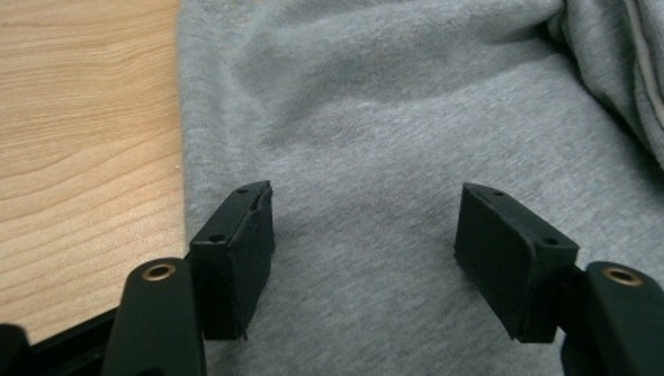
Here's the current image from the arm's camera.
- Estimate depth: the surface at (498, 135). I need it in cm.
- 11.6 cm, roughly.
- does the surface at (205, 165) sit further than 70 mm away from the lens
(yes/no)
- Yes
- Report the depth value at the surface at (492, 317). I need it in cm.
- It's about 8.5 cm away.
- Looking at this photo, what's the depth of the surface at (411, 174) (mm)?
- Somewhere near 104 mm.
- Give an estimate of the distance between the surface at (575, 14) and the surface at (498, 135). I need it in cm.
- Around 7.5 cm, point to point.
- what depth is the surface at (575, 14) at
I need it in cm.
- I'd say 14.1 cm.
